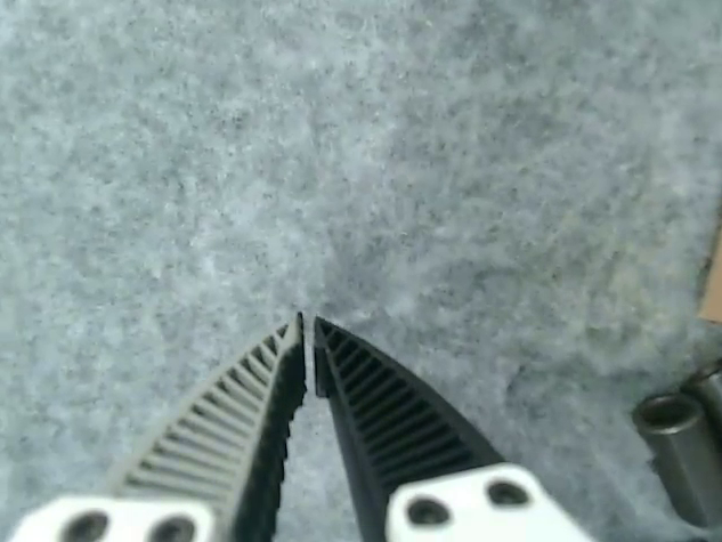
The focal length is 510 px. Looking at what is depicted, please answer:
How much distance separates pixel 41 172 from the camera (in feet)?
0.485

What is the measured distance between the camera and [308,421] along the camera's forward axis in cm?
14.9

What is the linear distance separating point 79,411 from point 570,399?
14.2 cm

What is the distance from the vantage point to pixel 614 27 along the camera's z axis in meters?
0.150

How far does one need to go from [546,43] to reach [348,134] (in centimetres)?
6.3

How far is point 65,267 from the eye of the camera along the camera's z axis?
0.486ft

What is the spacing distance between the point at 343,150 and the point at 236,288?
50 mm

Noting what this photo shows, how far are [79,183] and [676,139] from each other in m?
0.173

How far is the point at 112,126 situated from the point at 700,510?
0.195 m

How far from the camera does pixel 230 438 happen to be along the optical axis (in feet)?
0.293

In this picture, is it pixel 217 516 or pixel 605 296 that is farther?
pixel 605 296

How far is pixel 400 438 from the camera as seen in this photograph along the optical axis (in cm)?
9.0

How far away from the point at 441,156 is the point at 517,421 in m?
0.080

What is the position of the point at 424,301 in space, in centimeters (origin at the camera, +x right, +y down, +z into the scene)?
(1.9, 0.9, 14.9)

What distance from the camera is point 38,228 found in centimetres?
14.8

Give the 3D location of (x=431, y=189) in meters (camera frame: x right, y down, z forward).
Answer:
(0.020, -0.023, 0.149)

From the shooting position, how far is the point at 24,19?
0.148m

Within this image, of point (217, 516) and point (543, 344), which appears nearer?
point (217, 516)

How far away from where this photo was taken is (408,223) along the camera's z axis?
149 mm

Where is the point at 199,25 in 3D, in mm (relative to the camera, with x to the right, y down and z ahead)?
(-46, -70, 148)

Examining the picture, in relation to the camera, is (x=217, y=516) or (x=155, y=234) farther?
(x=155, y=234)
